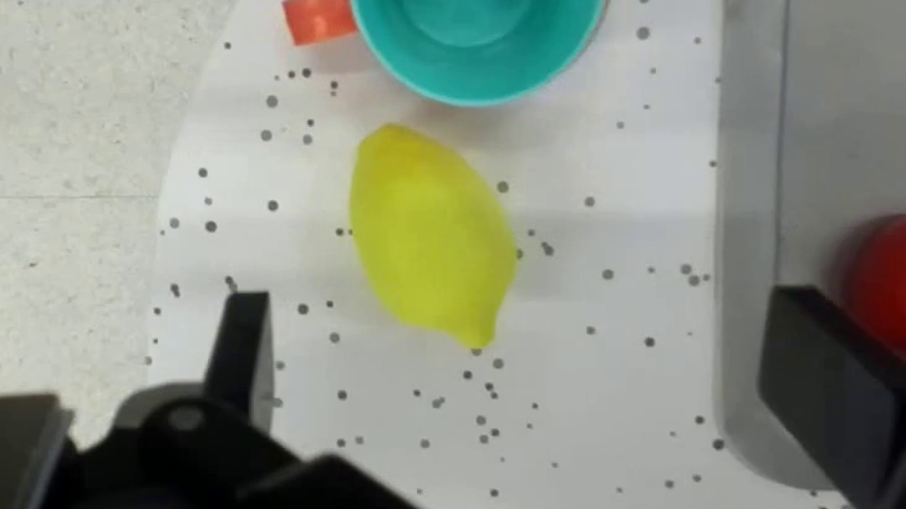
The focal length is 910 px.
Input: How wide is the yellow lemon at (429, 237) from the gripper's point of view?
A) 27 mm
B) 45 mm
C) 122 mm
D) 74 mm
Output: B) 45 mm
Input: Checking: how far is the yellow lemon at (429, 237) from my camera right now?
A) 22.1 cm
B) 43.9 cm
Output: A) 22.1 cm
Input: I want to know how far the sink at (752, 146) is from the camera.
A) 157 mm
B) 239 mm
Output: B) 239 mm
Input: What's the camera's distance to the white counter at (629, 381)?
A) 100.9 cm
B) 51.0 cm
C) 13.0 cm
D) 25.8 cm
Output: D) 25.8 cm
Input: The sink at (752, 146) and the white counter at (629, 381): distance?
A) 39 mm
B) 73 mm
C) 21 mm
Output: B) 73 mm
